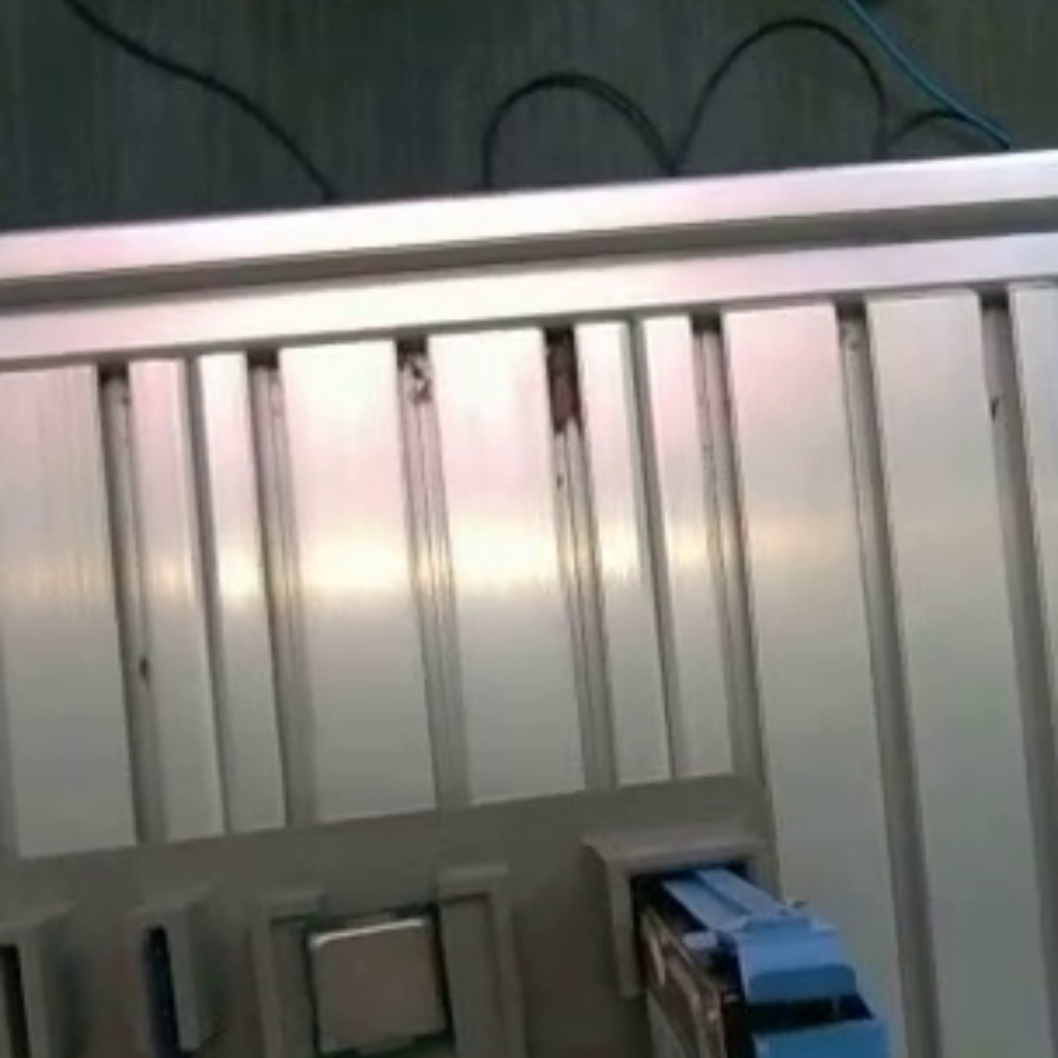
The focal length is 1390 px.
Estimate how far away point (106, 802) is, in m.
0.365
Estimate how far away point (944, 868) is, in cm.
37.3
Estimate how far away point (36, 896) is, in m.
0.354
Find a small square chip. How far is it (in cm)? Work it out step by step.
Pixel: (374, 979)
Edges: (368, 924), (385, 1052)
Size in the image = √((385 - 368)² + (1052 - 924)²) = 129 px
Actual size ≈ 3.3 cm
Distance from the camera = focal length · actual size / size in the image = 1390 · 3.3 / 129 = 35.6 cm
